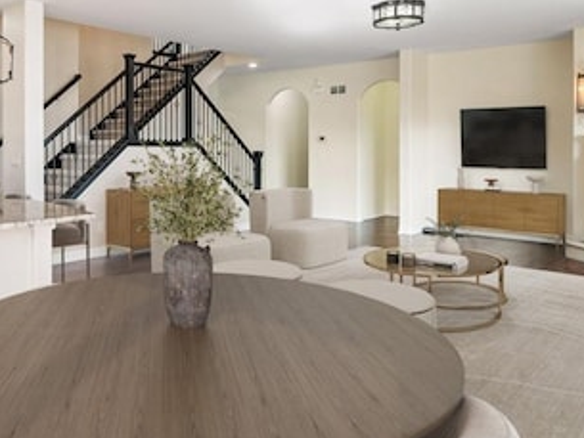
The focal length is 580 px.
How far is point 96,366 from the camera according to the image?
1.16 metres

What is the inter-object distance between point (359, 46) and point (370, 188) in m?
2.86

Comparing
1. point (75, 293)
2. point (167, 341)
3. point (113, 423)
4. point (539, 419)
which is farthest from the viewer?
point (539, 419)

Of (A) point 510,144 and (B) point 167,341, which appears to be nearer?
(B) point 167,341

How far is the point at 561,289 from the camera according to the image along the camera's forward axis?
5570 millimetres

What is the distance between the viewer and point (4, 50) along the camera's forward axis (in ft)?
17.2

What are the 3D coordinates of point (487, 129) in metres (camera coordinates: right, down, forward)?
(2.58, -1.28, 8.66)

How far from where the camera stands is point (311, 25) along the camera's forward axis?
6.50 meters

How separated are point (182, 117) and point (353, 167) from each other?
309cm

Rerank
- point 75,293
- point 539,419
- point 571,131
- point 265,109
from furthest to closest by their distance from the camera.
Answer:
point 265,109 → point 571,131 → point 539,419 → point 75,293

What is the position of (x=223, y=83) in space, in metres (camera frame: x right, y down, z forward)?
(-1.32, -2.59, 10.85)

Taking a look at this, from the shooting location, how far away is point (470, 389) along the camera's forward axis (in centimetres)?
339

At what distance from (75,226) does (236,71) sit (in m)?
6.33

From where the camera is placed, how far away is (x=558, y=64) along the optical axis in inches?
319

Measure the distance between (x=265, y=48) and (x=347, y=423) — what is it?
289 inches

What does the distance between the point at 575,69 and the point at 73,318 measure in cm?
731

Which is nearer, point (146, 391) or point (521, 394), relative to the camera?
point (146, 391)

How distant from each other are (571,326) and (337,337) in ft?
11.6

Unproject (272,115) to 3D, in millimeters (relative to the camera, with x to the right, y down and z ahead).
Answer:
(-387, -1938, 10867)

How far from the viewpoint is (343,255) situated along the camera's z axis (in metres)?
6.25

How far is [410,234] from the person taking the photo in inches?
343

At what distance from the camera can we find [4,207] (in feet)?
11.1
